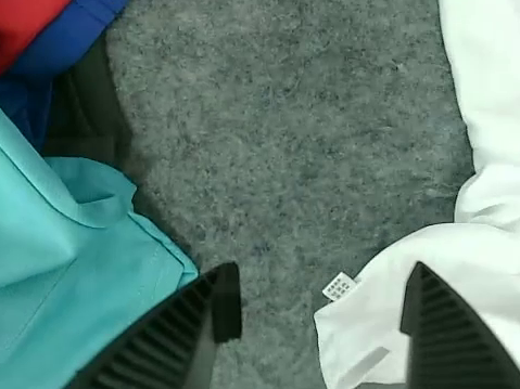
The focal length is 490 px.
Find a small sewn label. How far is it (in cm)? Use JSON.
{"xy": [341, 284], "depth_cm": 23.4}
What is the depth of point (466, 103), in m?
0.224
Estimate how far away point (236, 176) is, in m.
0.224
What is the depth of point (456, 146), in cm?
22.8
